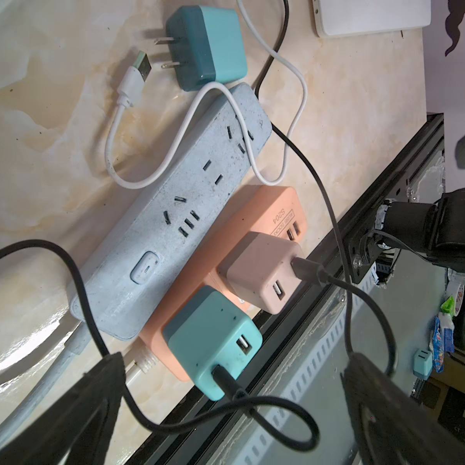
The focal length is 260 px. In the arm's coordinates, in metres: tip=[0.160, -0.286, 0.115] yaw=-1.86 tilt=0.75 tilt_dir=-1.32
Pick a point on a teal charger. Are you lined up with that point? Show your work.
Teal charger: at (210, 334)
Spot straight below the gripper: (149, 304)
Offset right in the image: about 0.018 m
Offset up in the image: about -0.008 m
Image right, in the arm's axes = (cos(yaw), sin(yaw)) = (cos(-1.86), sin(-1.86)) = (-0.285, -0.958)
Image up, in the arm's axes = (-sin(yaw), cos(yaw)) = (0.958, -0.285)
Move = offset right * image right + offset up * image up = 0.018 * (-0.285, -0.958) + (-0.008) * (0.958, -0.285) = (-0.013, -0.015) m
New position = tip + move = (0.160, -0.286) + (-0.013, -0.015) = (0.147, -0.301) m
Distance to move = sqrt((-0.013)^2 + (-0.015)^2) = 0.01985 m
Lined up (within 0.02 m)? 0.01985 < 0.02, so yes
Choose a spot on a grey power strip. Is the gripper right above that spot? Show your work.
Grey power strip: at (133, 267)
Spot straight below the gripper: (149, 304)
Offset right in the image: about -0.009 m
Offset up in the image: about 0.022 m
Image right, in the arm's axes = (cos(yaw), sin(yaw)) = (cos(-1.86), sin(-1.86)) = (-0.285, -0.958)
Image up, in the arm's axes = (-sin(yaw), cos(yaw)) = (0.958, -0.285)
Move = offset right * image right + offset up * image up = -0.009 * (-0.285, -0.958) + 0.022 * (0.958, -0.285) = (0.024, 0.002) m
New position = tip + move = (0.160, -0.286) + (0.024, 0.002) = (0.184, -0.284) m
Distance to move = sqrt(0.024^2 + 0.002^2) = 0.024 m
Lined up (within 0.02 m)? 0.024 >= 0.02, so no
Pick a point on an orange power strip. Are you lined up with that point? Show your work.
Orange power strip: at (272, 214)
Spot straight below the gripper: (149, 304)
Offset right in the image: about 0.103 m
Offset up in the image: about 0.045 m
Image right, in the arm's axes = (cos(yaw), sin(yaw)) = (cos(-1.86), sin(-1.86)) = (-0.285, -0.958)
Image up, in the arm's axes = (-sin(yaw), cos(yaw)) = (0.958, -0.285)
Move = offset right * image right + offset up * image up = 0.103 * (-0.285, -0.958) + 0.045 * (0.958, -0.285) = (0.014, -0.111) m
New position = tip + move = (0.160, -0.286) + (0.014, -0.111) = (0.174, -0.397) m
Distance to move = sqrt(0.014^2 + (-0.111)^2) = 0.112 m
Lined up (within 0.02 m)? 0.112 >= 0.02, so no
